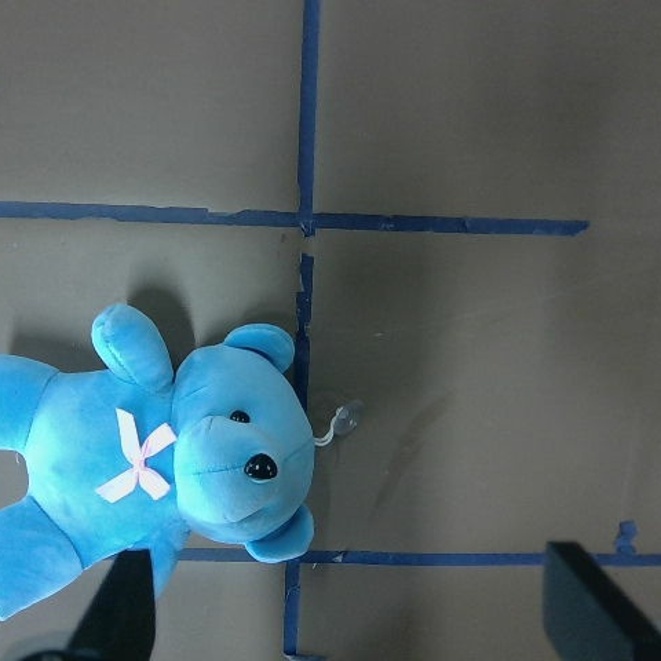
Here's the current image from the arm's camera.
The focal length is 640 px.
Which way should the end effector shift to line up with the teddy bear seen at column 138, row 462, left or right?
left
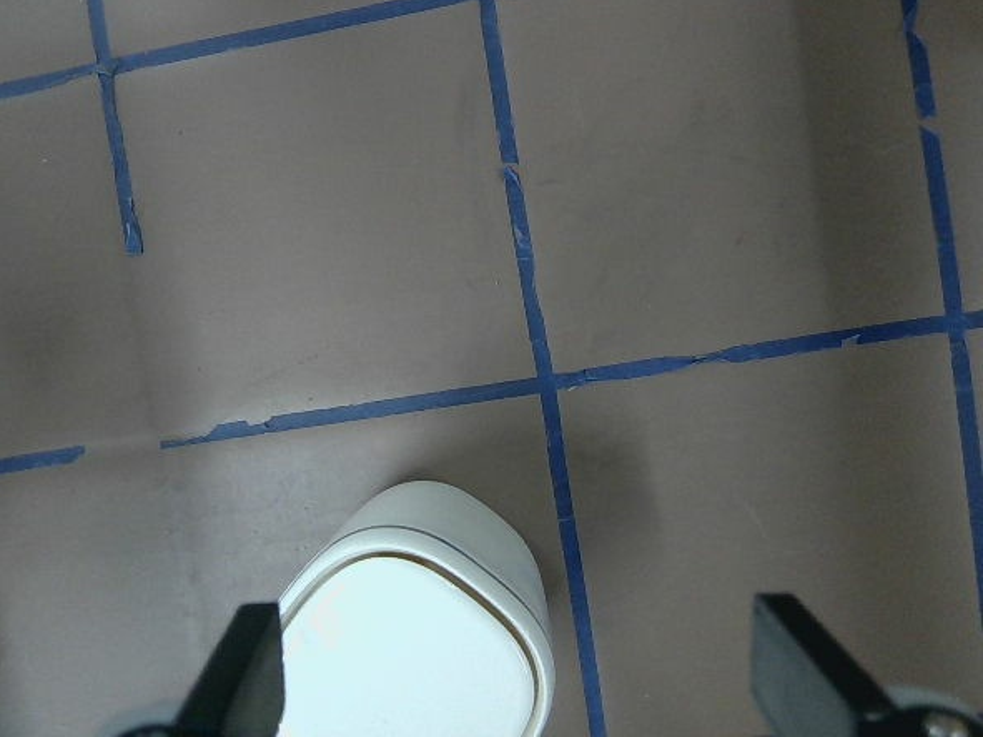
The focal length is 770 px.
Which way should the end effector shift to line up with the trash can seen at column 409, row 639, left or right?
left
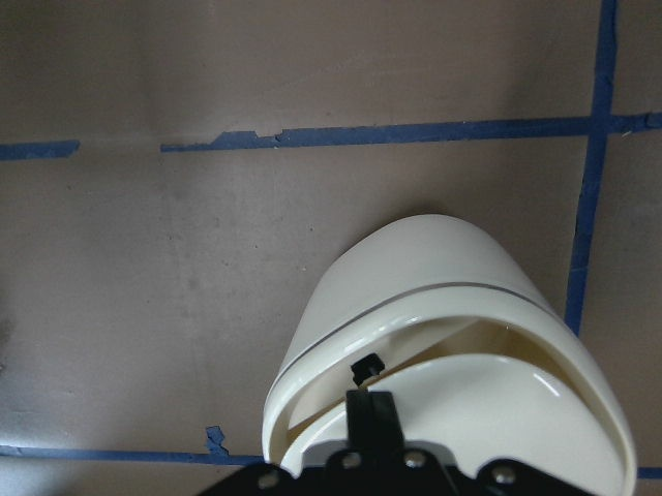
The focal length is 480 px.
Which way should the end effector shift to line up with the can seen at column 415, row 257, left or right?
right
